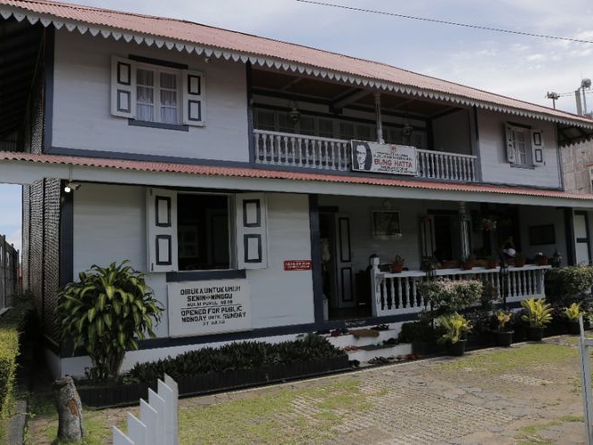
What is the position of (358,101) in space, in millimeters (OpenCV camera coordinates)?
(1622, -3160, 13230)

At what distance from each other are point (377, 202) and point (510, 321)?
4.57 meters

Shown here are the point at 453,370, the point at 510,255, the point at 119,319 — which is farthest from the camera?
the point at 510,255

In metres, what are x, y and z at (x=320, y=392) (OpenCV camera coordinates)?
(0.35, 2.45, 7.36)

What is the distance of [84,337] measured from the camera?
7.11 m

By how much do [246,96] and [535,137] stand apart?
945 centimetres

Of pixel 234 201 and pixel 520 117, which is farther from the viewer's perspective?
pixel 520 117

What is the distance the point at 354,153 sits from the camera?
437 inches

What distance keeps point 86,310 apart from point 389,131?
962cm

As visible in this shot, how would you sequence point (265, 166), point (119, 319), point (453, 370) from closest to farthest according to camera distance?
point (119, 319) → point (453, 370) → point (265, 166)

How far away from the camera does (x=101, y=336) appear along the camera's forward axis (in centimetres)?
708

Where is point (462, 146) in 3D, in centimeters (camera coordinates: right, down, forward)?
(455, -208, 1387)

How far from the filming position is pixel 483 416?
5990mm

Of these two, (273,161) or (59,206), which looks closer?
(59,206)

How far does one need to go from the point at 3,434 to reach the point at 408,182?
893 cm

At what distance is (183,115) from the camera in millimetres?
9392

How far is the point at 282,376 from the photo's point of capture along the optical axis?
815 cm

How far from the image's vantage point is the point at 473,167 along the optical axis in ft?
43.9

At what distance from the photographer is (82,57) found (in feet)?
28.5

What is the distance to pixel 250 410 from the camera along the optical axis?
6.50 meters

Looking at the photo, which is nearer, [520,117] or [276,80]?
[276,80]

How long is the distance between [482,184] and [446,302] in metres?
4.67

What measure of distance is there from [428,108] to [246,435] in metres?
10.9
